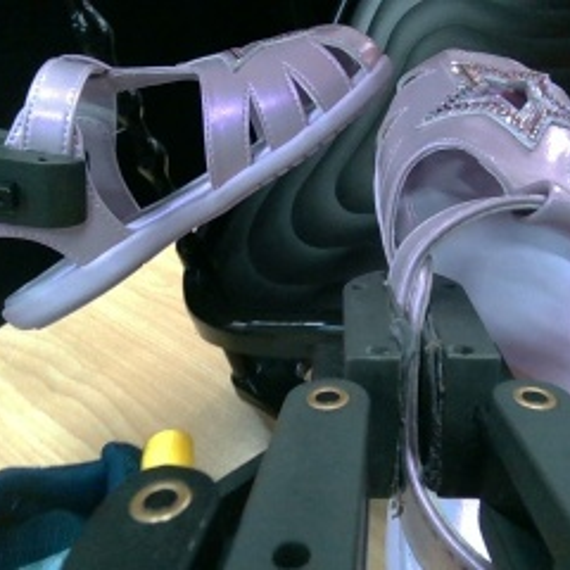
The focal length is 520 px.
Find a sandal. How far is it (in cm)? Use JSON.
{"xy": [288, 89], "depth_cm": 17.9}
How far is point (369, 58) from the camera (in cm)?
19.2
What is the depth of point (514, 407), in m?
0.07
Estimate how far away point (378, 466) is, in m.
0.08
